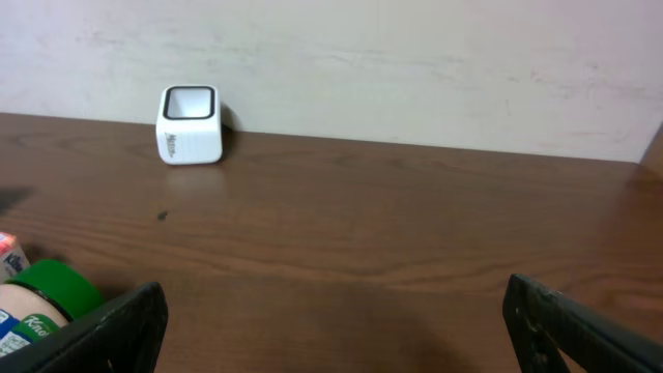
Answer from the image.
I need to move sideways to line up with the package located at column 17, row 255, and the move is 0.256 m left.
Along the tool axis, the package located at column 17, row 255 sits beyond the tool tip by 0.151 m.
